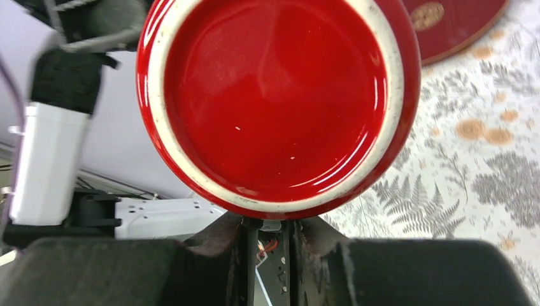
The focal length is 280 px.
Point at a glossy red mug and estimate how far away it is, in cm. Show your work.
Pixel: (278, 80)
Opposite edges: (141, 109), (415, 109)
Apparent size = 415 - 141 = 274 px
True size ≈ 8.4 cm
Distance from the camera = focal length · true size / apparent size = 280 · 8.4 / 274 = 8.6 cm
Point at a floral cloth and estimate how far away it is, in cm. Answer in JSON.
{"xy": [456, 190], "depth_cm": 44.0}
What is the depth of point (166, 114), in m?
0.085
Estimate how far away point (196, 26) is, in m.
0.081
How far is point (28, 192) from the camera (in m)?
0.320
